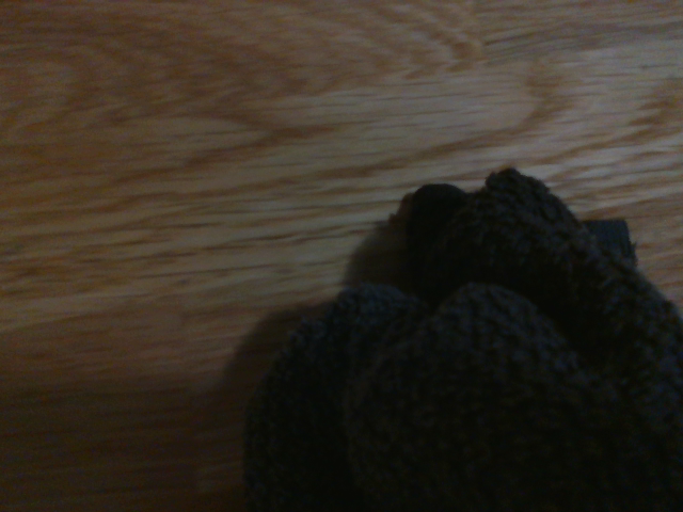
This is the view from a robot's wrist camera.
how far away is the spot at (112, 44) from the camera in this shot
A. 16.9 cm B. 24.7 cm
A.
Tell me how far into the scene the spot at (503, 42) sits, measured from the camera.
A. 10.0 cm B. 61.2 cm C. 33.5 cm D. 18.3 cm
D.
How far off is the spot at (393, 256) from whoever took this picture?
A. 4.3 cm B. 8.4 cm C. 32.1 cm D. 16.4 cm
D.
